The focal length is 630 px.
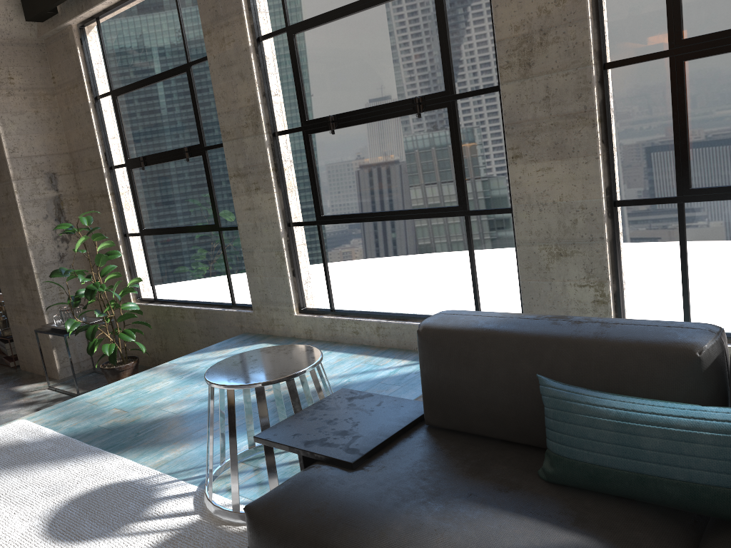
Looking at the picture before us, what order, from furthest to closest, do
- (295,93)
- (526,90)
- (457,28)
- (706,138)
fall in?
(295,93) → (457,28) → (526,90) → (706,138)

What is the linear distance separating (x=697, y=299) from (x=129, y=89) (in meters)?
4.56

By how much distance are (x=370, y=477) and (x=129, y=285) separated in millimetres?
4343

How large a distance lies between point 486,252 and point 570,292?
0.53m

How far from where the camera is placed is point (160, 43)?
16.1 feet

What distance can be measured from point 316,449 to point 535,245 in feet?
6.01

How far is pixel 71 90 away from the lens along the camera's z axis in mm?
5795

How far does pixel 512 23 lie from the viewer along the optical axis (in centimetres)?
302

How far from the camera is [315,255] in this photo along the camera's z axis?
14.2 ft

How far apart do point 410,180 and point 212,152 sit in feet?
6.05

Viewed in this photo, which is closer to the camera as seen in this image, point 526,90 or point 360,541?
point 360,541

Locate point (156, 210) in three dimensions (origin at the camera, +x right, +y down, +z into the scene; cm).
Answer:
(-181, -55, 548)

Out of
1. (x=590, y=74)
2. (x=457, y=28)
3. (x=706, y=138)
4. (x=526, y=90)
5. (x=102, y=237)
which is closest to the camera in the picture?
(x=706, y=138)

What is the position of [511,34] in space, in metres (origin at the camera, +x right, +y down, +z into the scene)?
(0.70, -1.15, 3.03)

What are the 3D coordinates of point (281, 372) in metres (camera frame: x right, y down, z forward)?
(-0.30, 0.35, 2.26)

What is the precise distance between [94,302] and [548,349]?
566 centimetres

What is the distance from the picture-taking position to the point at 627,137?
2870 mm

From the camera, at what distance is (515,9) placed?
2.99 m

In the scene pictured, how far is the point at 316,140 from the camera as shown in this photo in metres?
4.09

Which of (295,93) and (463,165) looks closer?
(463,165)

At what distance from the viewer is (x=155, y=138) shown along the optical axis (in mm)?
5242

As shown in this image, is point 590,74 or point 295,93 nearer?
point 590,74

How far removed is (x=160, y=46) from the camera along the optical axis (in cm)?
492
